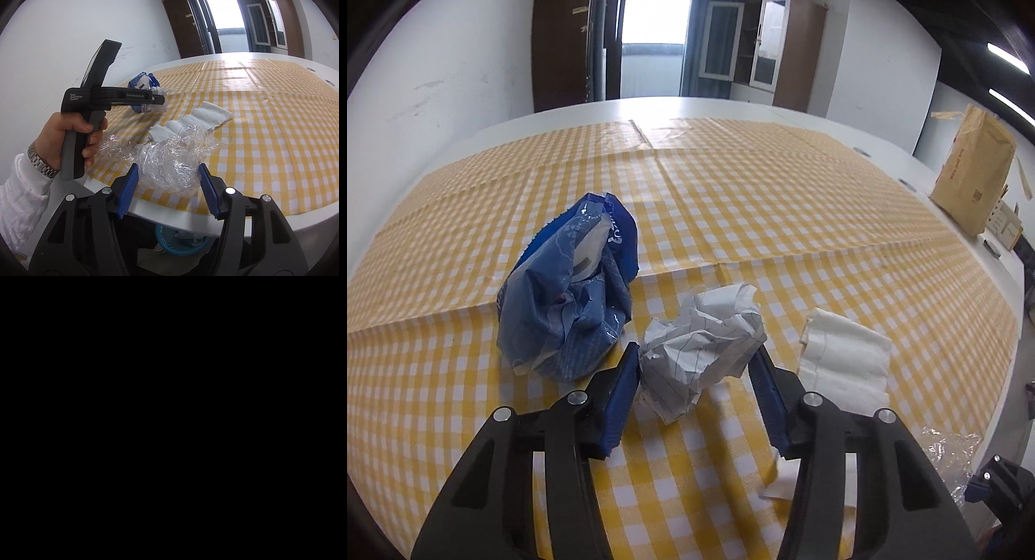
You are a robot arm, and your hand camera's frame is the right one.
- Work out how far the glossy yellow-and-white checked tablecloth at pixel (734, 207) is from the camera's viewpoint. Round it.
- 28 cm
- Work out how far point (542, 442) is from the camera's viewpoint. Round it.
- 6 cm
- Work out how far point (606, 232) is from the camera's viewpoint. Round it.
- 12 cm
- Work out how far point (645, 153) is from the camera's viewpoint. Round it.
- 36 cm
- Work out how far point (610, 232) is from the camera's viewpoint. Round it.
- 13 cm
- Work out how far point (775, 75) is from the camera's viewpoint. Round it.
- 168 cm
